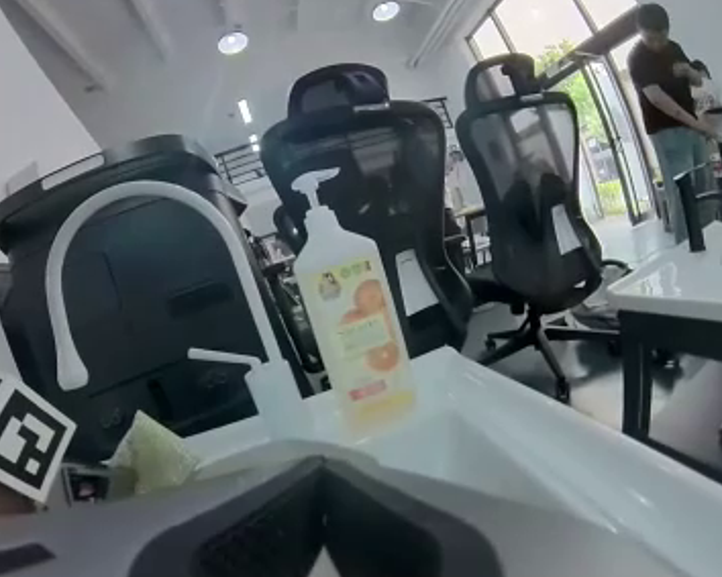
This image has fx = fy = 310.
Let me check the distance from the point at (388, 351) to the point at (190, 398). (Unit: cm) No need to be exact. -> 42
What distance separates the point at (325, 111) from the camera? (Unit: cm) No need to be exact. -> 65
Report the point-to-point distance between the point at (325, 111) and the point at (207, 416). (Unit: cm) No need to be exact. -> 70
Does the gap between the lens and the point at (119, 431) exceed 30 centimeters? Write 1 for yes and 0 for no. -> 1
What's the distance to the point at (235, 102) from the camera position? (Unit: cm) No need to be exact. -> 446
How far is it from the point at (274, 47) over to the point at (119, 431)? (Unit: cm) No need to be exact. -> 603
